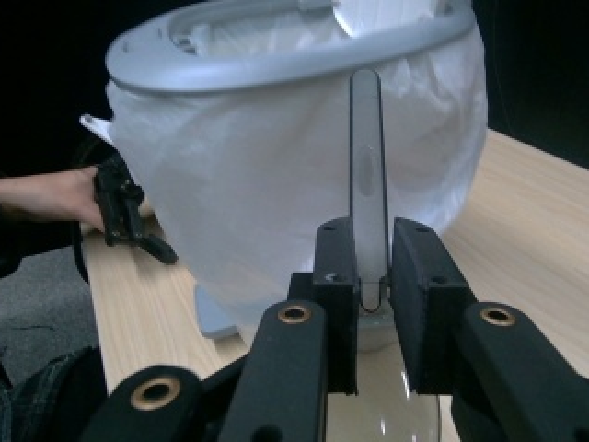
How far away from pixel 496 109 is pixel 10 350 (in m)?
1.927

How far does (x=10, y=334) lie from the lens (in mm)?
1337

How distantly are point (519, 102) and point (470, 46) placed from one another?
1.594 meters

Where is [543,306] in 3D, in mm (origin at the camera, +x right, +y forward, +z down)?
(223, 336, 77)

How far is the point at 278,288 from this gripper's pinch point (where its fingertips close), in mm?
136

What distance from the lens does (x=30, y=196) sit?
441mm

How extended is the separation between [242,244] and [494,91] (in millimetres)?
1674

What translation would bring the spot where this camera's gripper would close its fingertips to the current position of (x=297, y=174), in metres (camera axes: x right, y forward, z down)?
(-0.018, 0.088, -0.032)

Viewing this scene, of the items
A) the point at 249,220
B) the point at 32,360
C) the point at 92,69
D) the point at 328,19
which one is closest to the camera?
the point at 249,220

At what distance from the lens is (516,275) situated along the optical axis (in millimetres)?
368

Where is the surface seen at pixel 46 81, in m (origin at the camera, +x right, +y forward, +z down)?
(-0.603, 1.034, -0.341)

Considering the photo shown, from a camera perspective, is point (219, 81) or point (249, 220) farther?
point (249, 220)

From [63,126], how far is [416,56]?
114.5 centimetres

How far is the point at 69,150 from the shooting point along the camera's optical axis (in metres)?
1.138

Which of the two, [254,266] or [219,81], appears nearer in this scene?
[219,81]

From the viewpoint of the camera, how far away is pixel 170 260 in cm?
45.2

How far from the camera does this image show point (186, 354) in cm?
36.0

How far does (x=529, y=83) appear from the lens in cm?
145.0

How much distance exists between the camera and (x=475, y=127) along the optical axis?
22.0cm

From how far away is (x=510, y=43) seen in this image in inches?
55.84

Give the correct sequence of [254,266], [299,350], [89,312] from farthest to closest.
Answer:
1. [89,312]
2. [254,266]
3. [299,350]

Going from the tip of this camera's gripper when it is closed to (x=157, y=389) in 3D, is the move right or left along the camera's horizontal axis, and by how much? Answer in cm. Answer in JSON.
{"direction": "left", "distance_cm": 3.9}

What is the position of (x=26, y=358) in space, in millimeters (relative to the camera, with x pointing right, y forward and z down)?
(-788, 1252, 406)

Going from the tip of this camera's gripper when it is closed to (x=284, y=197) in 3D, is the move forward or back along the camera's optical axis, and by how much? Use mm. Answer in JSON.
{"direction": "forward", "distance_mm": 95}

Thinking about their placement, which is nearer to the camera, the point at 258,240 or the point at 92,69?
the point at 258,240

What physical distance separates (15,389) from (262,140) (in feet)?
1.505

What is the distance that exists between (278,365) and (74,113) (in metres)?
1.219
